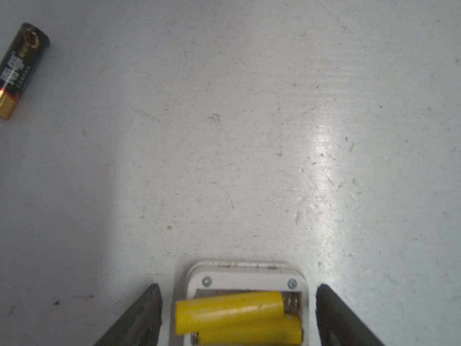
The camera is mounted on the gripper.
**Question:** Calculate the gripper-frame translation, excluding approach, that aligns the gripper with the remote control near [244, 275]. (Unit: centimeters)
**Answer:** 0.6 centimetres to the right and 0.7 centimetres up.

